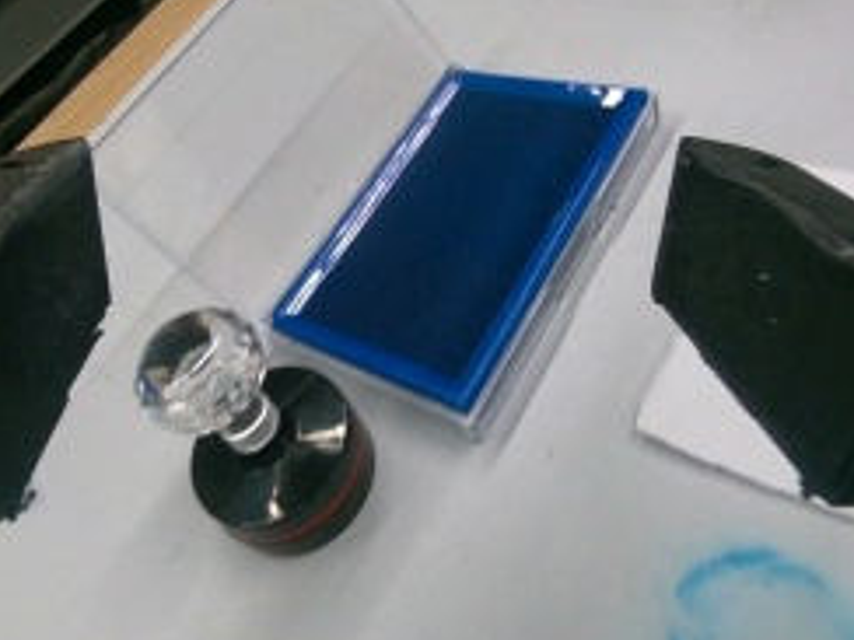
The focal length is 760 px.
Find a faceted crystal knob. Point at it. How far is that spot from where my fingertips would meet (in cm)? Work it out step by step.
Where the fingertips would meet: at (377, 202), depth ~ 10.8 cm
Faceted crystal knob: at (201, 365), depth ~ 19.1 cm
Ahead = object depth - fingertip depth = 19.1 - 10.8 = 8.3 cm
Right of the fingertips ~ -4.1 cm
Down from the fingertips ~ 3.7 cm
Straight-line distance = sqrt(ahead**2 + right**2 + down**2) = sqrt(8.3**2 + (-4.1)**2 + 3.7**2) = 10.0 cm
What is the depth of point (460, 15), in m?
0.365
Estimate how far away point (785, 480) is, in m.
0.184
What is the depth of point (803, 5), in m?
0.281
